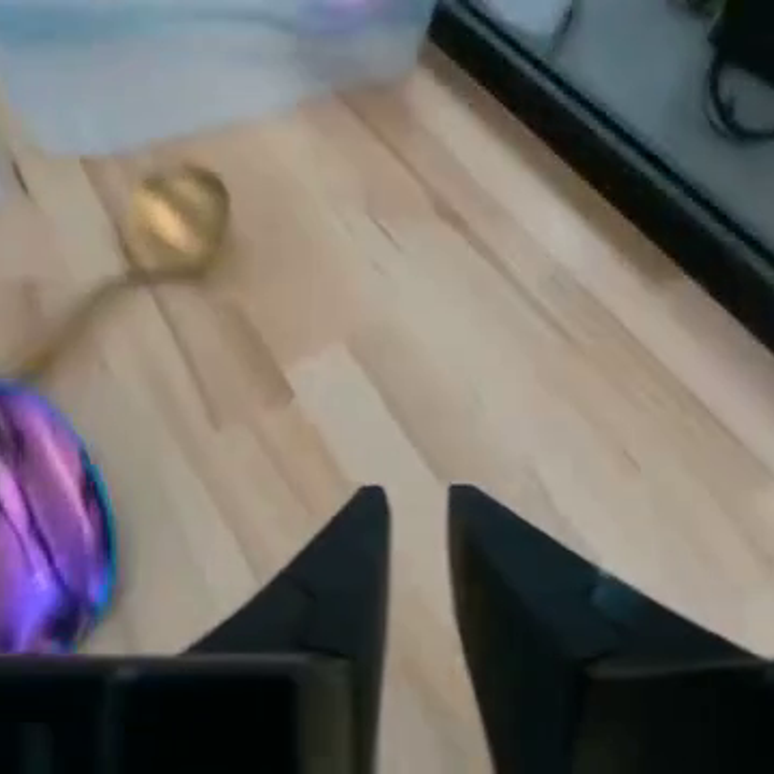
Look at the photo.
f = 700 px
(1) Does the iridescent purple spoon at (9,497) fail to be nearer the lens than the gold spoon at (177,224)?
1: no 2: yes
Solution: 1: no
(2) Where would you grab the iridescent purple spoon at (9,497), its right or left side, to pull it in toward the middle of the image?
1: left 2: right
Solution: 2: right
(3) For the gold spoon at (177,224) to be kept by the crop, which half of the frame should be trimmed off, right or left?
1: right 2: left
Solution: 1: right
(4) In top-left-origin pixel coordinates, is the y of the iridescent purple spoon at (9,497) minus the y of the gold spoon at (177,224) positive or negative?
1: positive 2: negative
Solution: 1: positive
(5) If you cut the photo in half but wanted to keep the gold spoon at (177,224), which half would you throw away, right or left?
1: right 2: left
Solution: 1: right
